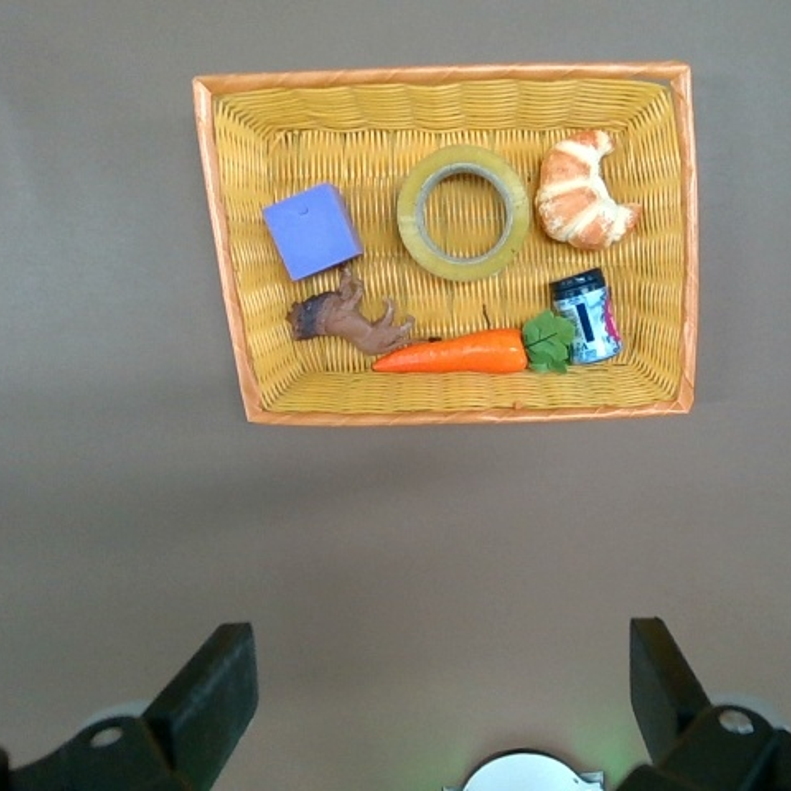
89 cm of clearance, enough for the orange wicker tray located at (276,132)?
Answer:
Yes.
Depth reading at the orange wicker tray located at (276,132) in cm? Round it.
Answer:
Its depth is about 55 cm.
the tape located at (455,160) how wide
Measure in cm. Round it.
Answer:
It measures about 11 cm.
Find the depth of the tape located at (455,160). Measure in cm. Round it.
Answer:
The tape located at (455,160) sits about 53 cm away.
